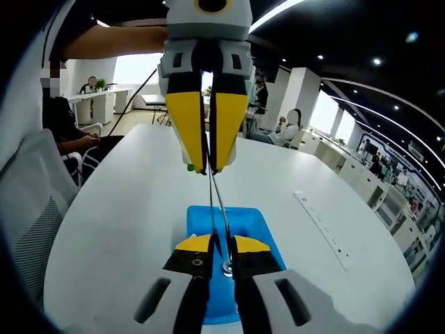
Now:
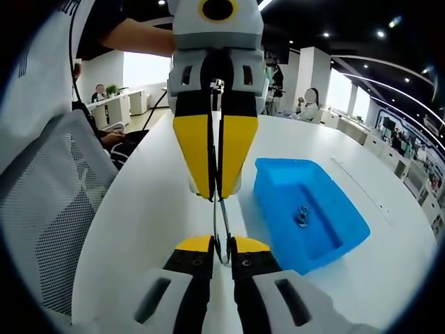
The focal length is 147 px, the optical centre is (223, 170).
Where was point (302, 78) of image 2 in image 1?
[288, 98]
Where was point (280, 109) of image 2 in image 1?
[261, 126]
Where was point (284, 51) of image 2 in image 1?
[273, 70]
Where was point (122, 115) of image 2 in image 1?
[105, 112]
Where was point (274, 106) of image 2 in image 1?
[254, 122]
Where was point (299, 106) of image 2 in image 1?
[279, 125]
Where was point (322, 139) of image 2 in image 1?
[291, 168]
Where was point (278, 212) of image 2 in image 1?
hidden
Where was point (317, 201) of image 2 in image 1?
hidden
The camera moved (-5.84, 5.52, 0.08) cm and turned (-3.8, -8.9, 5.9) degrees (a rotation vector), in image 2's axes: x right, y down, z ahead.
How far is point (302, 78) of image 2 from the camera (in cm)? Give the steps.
Same point in image 1: (288, 98)
Lens distortion: too large to triangulate
Estimated depth ≈ 310.5 cm
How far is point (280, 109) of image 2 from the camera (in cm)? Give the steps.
Same point in image 1: (261, 126)
Lens distortion: too large to triangulate
Estimated depth ≈ 222.6 cm
